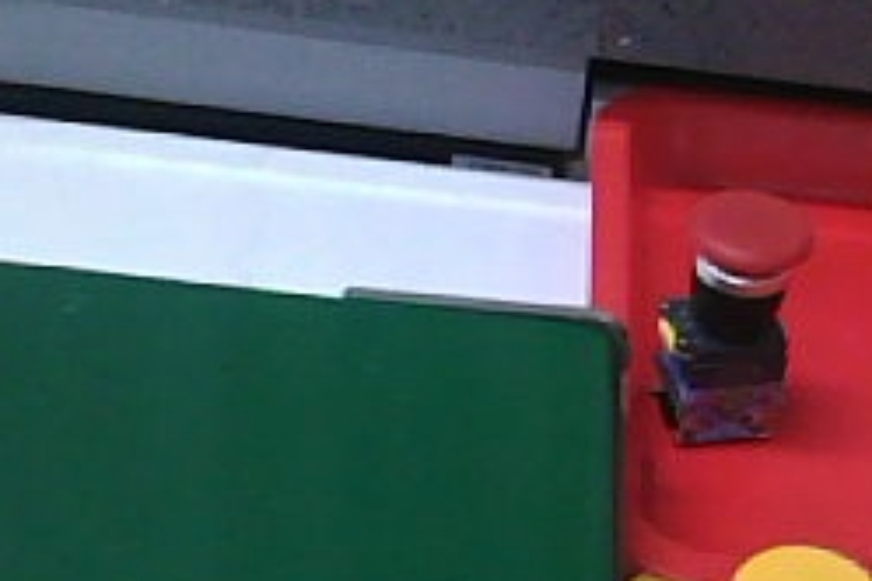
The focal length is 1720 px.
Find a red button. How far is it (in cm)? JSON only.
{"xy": [751, 236], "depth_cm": 50.3}
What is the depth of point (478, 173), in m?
0.65
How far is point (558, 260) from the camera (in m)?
0.62
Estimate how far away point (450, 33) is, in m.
0.60
